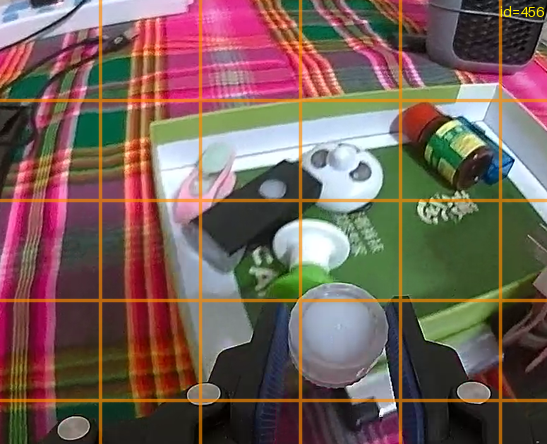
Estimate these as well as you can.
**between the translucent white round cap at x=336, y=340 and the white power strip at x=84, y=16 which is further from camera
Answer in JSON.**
{"result": "white power strip"}

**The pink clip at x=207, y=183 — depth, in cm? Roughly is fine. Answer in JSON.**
{"result_cm": 21}

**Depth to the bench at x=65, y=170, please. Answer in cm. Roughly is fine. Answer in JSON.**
{"result_cm": 24}

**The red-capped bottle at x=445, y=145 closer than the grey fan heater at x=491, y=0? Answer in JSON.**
{"result": true}

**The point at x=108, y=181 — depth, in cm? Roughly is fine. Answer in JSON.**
{"result_cm": 24}

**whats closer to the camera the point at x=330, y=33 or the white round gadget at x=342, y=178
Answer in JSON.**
{"result": "white round gadget at x=342, y=178"}

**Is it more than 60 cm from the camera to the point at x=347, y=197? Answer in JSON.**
{"result": false}

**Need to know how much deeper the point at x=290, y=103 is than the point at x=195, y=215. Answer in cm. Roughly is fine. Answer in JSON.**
{"result_cm": 4}

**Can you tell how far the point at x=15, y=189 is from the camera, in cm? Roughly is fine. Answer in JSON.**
{"result_cm": 23}

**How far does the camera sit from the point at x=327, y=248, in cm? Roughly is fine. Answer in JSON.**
{"result_cm": 18}

